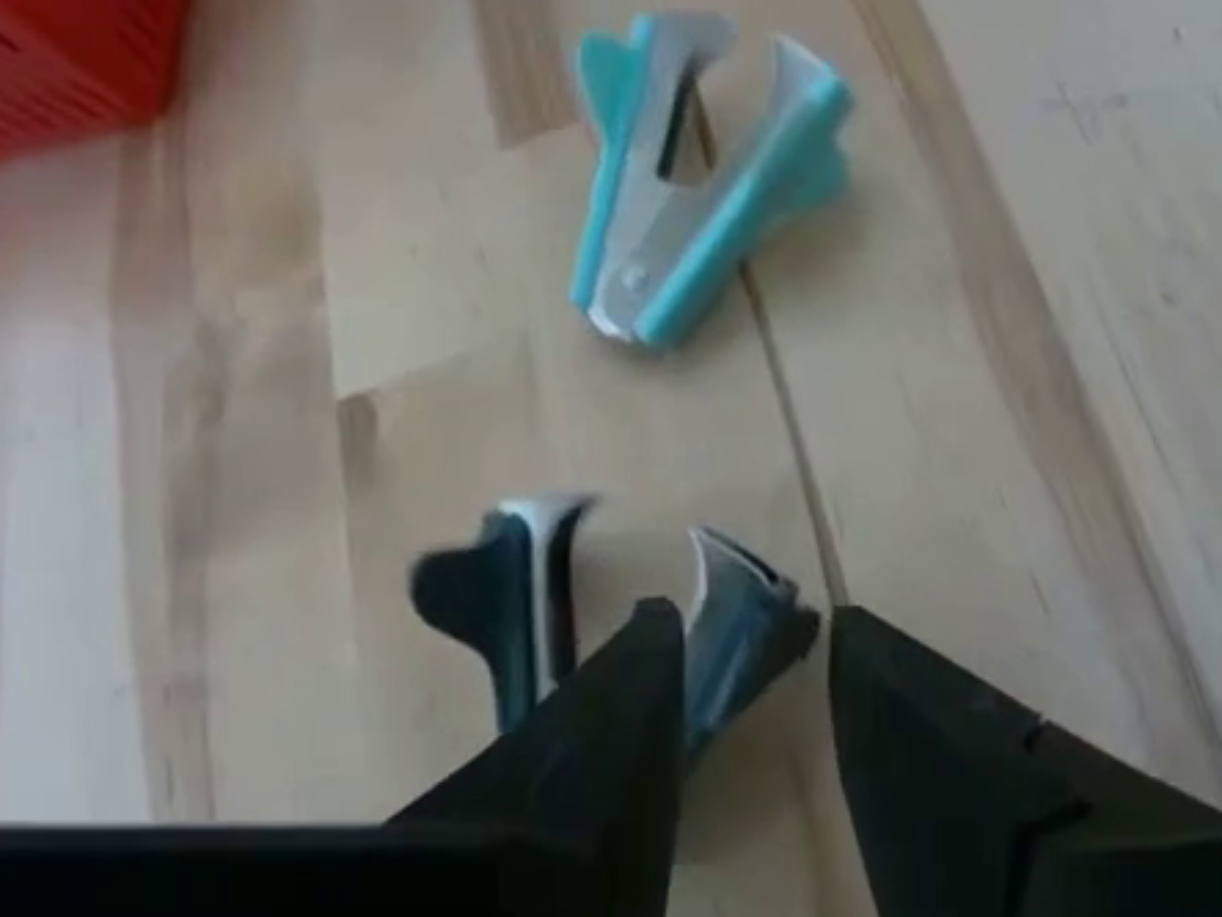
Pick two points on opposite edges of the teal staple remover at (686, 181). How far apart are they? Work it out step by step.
Real size ≈ 4.2 cm
Edges: (596, 179), (841, 187)
Size in pixels = sqrt((841 - 596)^2 + (187 - 179)^2) = 245 px
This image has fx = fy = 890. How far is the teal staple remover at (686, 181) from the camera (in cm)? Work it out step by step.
Depth = focal length * real size / size in pixels = 890 * 4.2 / 245 = 15.3 cm
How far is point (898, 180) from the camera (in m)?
0.155
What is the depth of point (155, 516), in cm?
18.4
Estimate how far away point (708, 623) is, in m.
0.120
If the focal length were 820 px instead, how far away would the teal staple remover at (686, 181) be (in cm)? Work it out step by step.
Depth = focal length * real size / size in pixels = 820 * 4.2 / 245 = 14.1 cm
